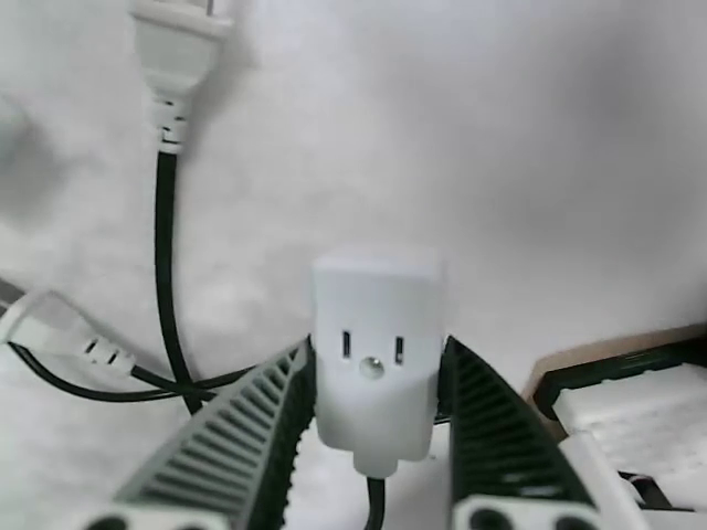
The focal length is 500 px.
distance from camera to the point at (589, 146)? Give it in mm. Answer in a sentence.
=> The distance between the lens and the point at (589, 146) is 143mm.
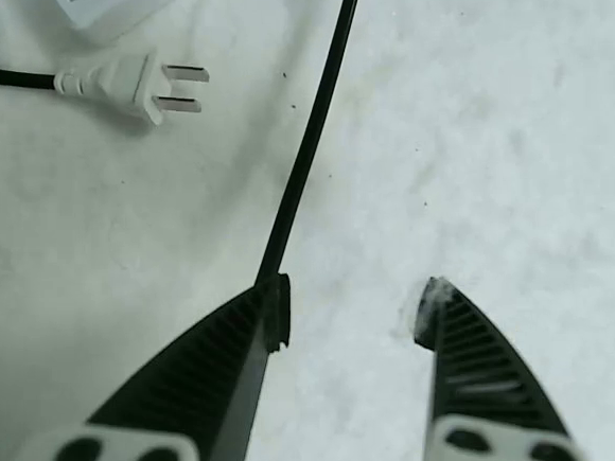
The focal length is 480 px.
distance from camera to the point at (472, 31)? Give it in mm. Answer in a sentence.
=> The distance between the lens and the point at (472, 31) is 179mm.
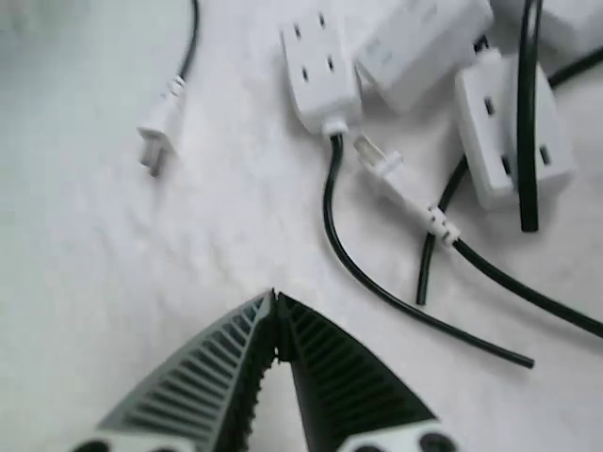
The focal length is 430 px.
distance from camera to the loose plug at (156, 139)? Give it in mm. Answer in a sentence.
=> The distance between the lens and the loose plug at (156, 139) is 183mm.
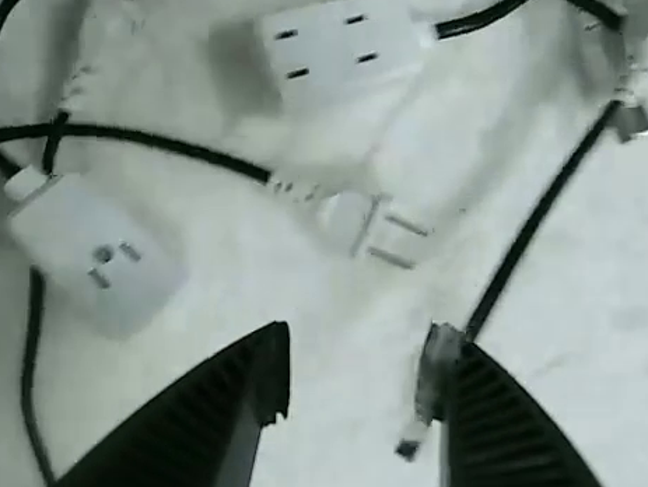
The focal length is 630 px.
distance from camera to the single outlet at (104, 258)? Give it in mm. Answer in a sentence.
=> The distance between the lens and the single outlet at (104, 258) is 204mm.
